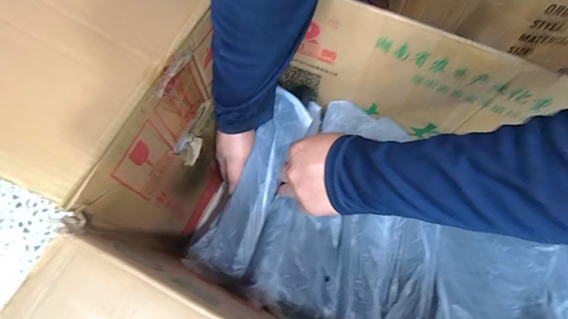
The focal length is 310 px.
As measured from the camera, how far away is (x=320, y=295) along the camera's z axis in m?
0.399

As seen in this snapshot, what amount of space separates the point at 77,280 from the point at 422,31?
37.1 cm

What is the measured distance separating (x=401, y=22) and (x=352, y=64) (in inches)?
3.25

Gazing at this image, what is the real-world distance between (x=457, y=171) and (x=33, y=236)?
0.647 metres

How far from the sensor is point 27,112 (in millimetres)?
243

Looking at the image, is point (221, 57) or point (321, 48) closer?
point (221, 57)

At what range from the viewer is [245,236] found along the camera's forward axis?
38.9 cm

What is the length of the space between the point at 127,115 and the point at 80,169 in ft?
0.186

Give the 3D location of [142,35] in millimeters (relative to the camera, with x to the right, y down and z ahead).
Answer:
(-131, -115, 288)

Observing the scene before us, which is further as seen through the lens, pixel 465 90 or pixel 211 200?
pixel 211 200

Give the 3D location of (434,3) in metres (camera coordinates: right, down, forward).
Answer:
(0.232, -0.241, 0.481)

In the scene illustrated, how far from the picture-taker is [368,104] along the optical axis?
449 mm

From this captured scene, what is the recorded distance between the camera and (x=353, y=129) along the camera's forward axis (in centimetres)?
45.2

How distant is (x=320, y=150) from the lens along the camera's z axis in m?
0.313

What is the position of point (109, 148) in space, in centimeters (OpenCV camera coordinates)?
(-14.5, -0.9, 25.9)

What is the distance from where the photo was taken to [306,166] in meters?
0.314

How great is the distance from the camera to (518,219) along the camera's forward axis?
191mm

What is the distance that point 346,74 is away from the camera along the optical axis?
413 millimetres

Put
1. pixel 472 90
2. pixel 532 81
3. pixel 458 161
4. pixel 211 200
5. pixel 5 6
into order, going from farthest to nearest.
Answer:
pixel 211 200
pixel 472 90
pixel 532 81
pixel 5 6
pixel 458 161

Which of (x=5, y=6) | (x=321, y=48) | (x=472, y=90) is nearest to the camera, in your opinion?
(x=5, y=6)

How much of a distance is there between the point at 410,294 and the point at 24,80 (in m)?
0.462

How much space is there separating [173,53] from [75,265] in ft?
0.639

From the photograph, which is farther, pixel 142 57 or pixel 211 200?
pixel 211 200
